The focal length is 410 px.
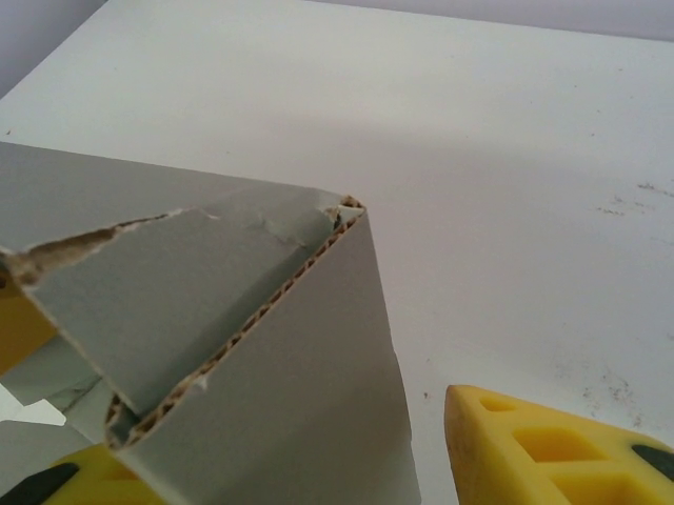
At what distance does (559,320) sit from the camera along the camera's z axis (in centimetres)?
23.9

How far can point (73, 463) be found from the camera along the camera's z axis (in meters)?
0.066

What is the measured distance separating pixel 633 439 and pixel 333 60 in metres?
0.405

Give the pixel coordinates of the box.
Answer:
[211,305]

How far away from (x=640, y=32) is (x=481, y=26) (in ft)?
0.401

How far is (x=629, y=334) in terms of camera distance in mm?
226

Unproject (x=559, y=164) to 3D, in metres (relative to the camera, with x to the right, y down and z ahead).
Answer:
(0.155, -0.061, 0.287)

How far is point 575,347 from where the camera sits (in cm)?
23.0

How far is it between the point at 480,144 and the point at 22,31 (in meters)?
0.635

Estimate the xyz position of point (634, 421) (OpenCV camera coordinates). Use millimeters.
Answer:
(150, 86, 207)

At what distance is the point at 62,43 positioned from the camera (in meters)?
0.578

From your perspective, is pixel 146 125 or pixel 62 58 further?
pixel 62 58

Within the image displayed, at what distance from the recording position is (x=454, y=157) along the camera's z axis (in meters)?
0.314

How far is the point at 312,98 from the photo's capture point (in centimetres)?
38.7

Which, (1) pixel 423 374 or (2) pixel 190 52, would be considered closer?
(1) pixel 423 374

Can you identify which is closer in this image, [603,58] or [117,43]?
[603,58]

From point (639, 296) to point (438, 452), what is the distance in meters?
0.146

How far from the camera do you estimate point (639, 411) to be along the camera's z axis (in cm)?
20.8
